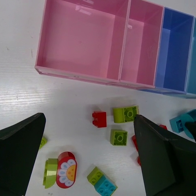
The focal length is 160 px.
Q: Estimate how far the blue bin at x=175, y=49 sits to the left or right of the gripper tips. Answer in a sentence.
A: I need to move sideways to line up with the blue bin at x=175, y=49, and the move is 7.7 inches to the right.
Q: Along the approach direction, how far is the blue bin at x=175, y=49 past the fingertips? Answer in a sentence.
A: The gripper's remaining advance to be level with the blue bin at x=175, y=49 is 9.7 inches.
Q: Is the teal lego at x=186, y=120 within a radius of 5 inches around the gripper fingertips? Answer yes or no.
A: no
